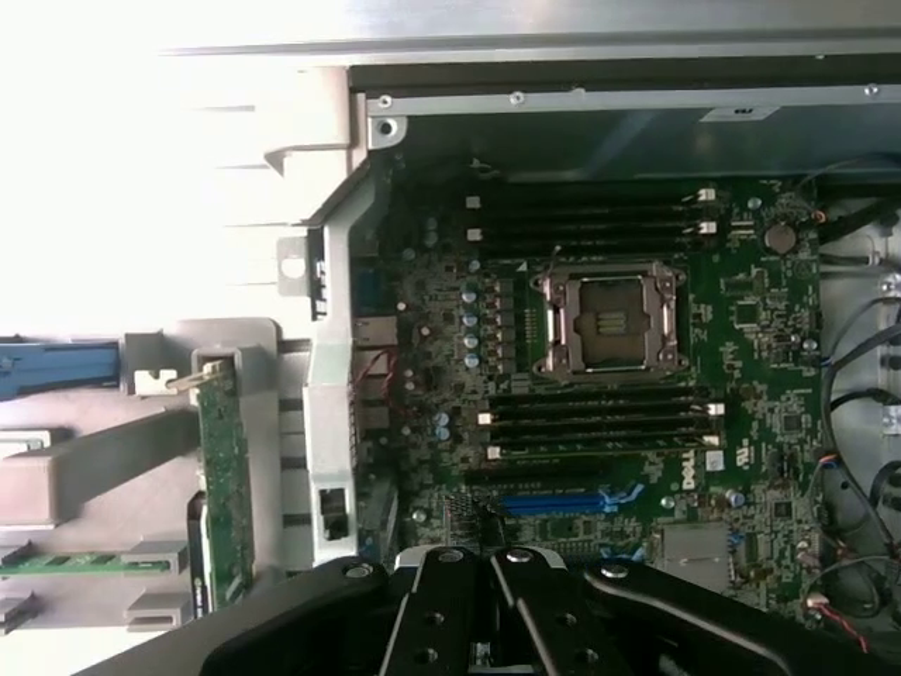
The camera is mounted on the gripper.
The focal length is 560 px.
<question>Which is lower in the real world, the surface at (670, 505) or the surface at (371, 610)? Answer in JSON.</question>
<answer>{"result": "surface at (670, 505)"}</answer>
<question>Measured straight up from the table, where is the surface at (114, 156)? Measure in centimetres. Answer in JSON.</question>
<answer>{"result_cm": 0.0}</answer>
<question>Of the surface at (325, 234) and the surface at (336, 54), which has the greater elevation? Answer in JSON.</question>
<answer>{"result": "surface at (325, 234)"}</answer>
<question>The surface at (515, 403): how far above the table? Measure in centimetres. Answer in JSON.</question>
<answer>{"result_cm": 1.8}</answer>
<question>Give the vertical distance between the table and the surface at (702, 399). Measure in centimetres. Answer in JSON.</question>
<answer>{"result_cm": 1.9}</answer>
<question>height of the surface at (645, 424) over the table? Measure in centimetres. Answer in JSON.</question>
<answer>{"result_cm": 1.8}</answer>
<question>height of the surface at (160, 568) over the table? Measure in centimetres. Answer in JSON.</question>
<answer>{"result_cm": 3.0}</answer>
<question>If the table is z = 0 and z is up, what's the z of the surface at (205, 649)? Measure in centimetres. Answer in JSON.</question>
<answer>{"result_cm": 29.9}</answer>
